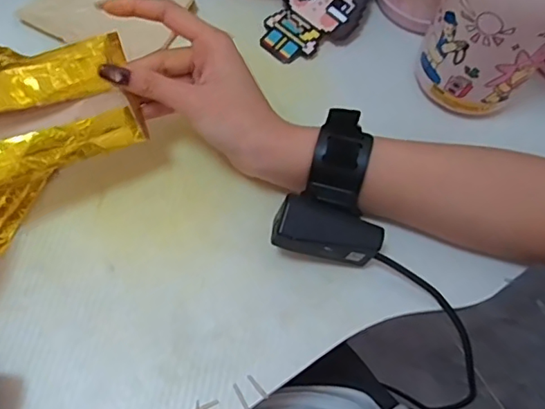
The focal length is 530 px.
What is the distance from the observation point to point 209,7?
470 mm

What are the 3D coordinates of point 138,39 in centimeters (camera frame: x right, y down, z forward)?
(-12.4, -15.3, 47.9)

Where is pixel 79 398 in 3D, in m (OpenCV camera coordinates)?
(-0.122, 0.123, 0.330)

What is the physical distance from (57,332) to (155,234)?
0.092m

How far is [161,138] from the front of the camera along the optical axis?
409 mm

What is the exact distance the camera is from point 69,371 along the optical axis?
13.21 inches

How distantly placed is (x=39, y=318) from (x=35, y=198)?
0.091 meters

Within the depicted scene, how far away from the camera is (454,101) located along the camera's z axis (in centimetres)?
42.0

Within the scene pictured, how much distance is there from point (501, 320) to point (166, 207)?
980 mm

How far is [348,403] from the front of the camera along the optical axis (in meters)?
0.459

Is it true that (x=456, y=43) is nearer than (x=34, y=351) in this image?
No

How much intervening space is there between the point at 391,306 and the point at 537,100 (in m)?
0.227

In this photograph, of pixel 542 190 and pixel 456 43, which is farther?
pixel 456 43

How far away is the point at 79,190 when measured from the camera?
0.388 meters

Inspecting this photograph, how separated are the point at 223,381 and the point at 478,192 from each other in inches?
7.98

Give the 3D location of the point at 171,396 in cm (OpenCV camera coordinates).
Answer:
(-6.5, 12.1, 33.4)

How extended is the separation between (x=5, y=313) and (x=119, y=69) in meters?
0.178

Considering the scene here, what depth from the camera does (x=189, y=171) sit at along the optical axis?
0.399 meters

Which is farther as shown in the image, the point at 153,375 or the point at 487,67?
the point at 487,67

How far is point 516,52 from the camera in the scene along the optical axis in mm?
364

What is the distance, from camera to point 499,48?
1.192ft
